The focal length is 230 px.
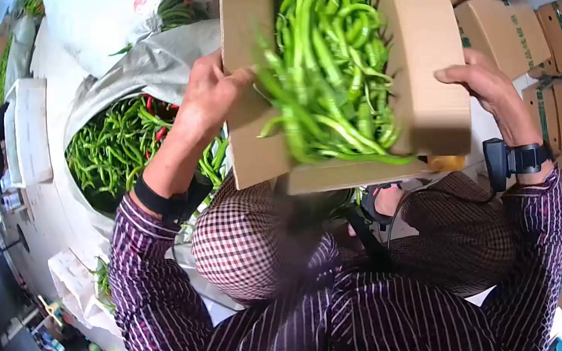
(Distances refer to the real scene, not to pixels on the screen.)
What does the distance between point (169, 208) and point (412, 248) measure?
0.392m

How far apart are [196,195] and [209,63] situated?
0.548ft

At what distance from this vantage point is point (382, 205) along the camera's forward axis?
55.0cm

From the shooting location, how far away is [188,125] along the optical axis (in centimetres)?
21.8

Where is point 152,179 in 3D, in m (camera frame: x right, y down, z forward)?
(-0.138, 0.006, 0.223)

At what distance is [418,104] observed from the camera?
0.919ft

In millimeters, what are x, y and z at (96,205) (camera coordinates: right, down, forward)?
(-597, 105, 578)

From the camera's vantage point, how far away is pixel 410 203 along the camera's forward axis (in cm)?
43.5

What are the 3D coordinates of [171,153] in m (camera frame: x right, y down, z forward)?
(-0.112, -0.021, 0.220)

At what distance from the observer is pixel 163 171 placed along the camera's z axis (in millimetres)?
221

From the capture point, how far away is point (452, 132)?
0.254 metres

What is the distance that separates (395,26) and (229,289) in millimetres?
426

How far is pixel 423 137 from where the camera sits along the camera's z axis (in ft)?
0.924

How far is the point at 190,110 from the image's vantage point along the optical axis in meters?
0.216

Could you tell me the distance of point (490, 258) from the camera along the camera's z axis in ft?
0.631
